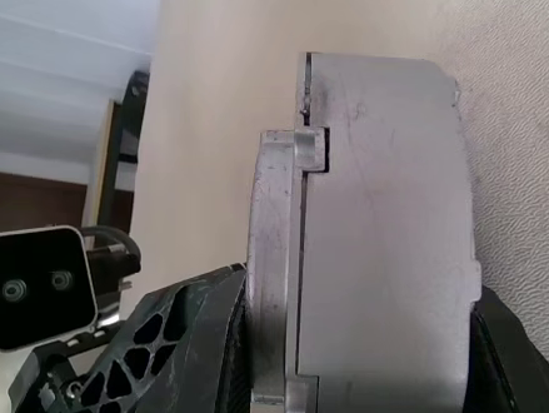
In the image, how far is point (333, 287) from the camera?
0.07 metres

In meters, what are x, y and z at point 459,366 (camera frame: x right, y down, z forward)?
(0.027, 0.023, 0.071)

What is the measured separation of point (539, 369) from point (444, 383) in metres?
0.01

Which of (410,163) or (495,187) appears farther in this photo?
(495,187)

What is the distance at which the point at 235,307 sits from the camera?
84 mm

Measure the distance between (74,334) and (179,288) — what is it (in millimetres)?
46

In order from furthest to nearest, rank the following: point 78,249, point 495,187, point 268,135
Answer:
point 78,249 → point 495,187 → point 268,135

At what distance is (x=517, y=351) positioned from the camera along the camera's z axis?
0.229 feet

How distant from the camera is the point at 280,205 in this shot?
8.3 centimetres

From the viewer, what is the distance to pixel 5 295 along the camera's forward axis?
0.521 ft

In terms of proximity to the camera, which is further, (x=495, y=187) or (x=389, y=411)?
(x=495, y=187)

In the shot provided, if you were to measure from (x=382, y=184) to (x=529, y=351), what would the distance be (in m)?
0.03

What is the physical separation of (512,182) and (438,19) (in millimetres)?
70

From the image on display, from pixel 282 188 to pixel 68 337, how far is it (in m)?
0.12

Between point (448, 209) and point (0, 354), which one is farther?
point (0, 354)

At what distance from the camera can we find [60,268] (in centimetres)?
17.2

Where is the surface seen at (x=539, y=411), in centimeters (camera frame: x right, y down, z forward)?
(3.5, 2.7, 6.2)

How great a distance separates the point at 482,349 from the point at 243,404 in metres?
0.04

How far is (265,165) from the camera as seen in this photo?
0.09 meters

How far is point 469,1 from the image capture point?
0.516 ft

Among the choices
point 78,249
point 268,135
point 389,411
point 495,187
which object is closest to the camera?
point 389,411

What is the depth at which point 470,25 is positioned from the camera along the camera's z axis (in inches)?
6.12

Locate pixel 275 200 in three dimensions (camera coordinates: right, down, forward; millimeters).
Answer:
(0, -1, 84)
